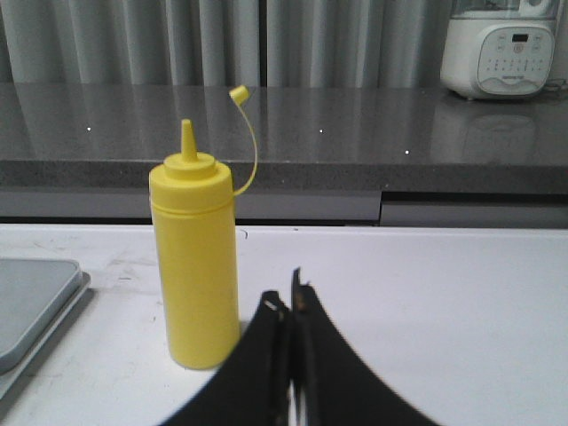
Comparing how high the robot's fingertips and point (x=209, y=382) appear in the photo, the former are higher.
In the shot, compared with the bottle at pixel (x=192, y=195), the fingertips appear lower.
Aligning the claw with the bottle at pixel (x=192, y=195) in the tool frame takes 6.7 cm to the left and 3.3 cm down.
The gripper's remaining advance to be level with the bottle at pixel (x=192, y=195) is 19.2 cm.
